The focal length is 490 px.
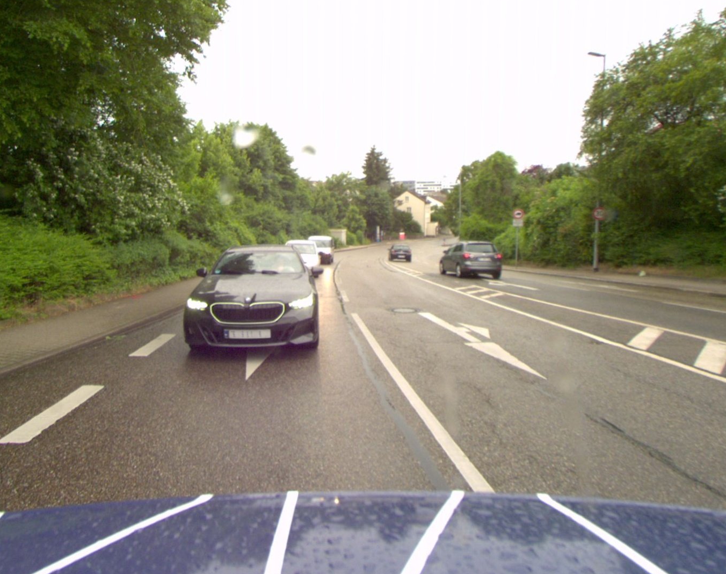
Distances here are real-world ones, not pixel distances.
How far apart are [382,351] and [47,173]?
933 cm

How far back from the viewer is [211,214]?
2381 cm

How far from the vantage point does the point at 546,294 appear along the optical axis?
1623 centimetres

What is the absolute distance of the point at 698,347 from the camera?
27.4 feet

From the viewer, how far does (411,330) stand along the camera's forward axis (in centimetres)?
934

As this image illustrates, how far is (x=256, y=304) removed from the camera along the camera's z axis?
20.5 ft

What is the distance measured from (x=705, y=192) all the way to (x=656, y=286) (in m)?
6.21

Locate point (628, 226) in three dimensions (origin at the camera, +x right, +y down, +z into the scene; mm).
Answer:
(11635, -2851, 23942)

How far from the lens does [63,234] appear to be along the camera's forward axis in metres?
11.6

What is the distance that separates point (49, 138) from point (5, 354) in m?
5.58

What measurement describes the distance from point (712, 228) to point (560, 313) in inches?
489

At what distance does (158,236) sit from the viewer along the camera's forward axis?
1557 cm

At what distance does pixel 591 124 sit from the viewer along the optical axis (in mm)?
23389

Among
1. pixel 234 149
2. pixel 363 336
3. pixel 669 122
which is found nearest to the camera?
pixel 363 336

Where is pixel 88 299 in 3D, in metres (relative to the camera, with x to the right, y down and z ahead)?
(-6.25, 0.28, 10.32)

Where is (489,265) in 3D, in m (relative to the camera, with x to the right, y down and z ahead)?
(4.72, -0.92, 20.01)

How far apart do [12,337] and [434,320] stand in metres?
7.78

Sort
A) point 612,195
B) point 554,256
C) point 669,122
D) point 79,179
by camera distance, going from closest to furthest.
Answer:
point 79,179
point 669,122
point 612,195
point 554,256

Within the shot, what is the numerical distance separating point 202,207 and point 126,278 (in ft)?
38.6

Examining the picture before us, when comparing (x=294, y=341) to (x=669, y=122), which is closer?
(x=294, y=341)

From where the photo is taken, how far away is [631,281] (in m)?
20.8

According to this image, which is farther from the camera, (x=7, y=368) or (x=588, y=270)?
(x=588, y=270)

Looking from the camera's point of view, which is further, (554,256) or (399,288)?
(554,256)
